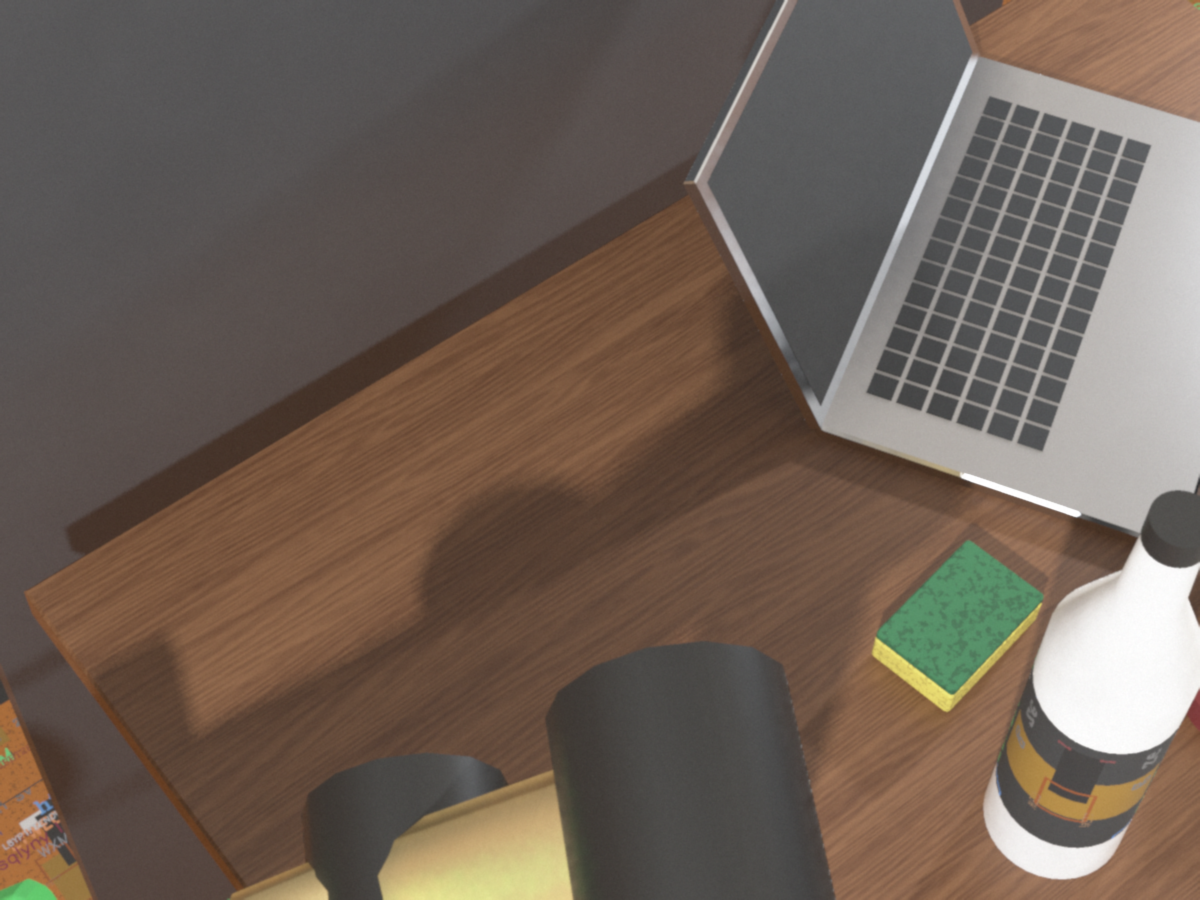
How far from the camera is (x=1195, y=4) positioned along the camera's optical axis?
2802mm

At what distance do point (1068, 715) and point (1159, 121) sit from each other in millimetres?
565

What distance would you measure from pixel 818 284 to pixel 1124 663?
380 mm

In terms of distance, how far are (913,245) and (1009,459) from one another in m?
0.169

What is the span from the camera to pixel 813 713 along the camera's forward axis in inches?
49.75

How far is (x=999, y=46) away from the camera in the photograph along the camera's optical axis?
1554 millimetres

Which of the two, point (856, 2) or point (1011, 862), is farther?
point (856, 2)

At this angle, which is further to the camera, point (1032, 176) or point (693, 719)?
point (1032, 176)

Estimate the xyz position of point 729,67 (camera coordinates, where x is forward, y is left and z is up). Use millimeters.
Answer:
(1577, -90, 267)

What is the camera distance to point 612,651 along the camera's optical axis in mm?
1283

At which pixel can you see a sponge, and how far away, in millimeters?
[957,625], 1267 millimeters

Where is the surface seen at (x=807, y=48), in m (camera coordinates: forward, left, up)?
(1.325, -0.122, 0.235)

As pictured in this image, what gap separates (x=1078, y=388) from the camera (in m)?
1.378

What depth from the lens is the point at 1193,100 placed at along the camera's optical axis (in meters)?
1.530

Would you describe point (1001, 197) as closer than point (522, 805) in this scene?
No

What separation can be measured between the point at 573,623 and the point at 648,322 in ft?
0.725

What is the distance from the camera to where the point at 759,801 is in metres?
0.747

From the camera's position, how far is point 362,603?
129.7 cm
